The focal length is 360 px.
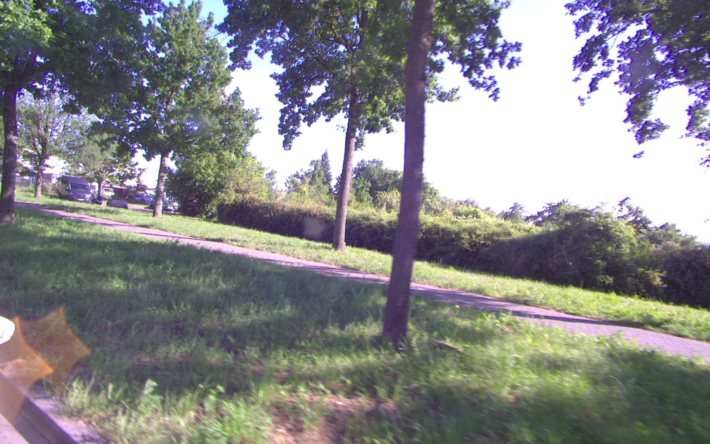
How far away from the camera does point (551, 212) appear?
46724 millimetres

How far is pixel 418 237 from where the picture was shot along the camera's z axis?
3.76 metres

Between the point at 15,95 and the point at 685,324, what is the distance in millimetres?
16770

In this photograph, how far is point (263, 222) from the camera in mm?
24408

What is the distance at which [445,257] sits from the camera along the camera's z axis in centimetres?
1552

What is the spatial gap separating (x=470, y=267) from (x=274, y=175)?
117ft

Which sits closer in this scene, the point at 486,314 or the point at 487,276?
the point at 486,314

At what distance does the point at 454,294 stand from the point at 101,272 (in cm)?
668

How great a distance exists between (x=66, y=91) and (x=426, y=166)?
504 inches

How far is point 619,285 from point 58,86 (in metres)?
19.2

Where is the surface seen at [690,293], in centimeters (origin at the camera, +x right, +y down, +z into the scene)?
(1077, 190, 1177)

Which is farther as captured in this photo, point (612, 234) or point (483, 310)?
point (612, 234)

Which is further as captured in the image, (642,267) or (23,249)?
(642,267)

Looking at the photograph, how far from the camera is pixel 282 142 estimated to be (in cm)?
1494

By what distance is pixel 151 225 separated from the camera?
15.4 meters

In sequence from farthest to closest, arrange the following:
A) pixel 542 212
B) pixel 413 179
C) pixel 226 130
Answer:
pixel 542 212 > pixel 226 130 > pixel 413 179

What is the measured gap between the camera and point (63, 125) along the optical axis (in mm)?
25285

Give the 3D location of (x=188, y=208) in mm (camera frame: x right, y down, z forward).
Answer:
(-15173, -2069, 32977)

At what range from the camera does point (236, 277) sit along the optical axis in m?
6.54

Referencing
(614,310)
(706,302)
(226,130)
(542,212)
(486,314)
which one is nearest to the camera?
(486,314)

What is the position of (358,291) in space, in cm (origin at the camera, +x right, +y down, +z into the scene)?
(3, 98, 627)

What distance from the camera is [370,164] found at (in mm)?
77847

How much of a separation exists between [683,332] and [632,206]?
495 inches
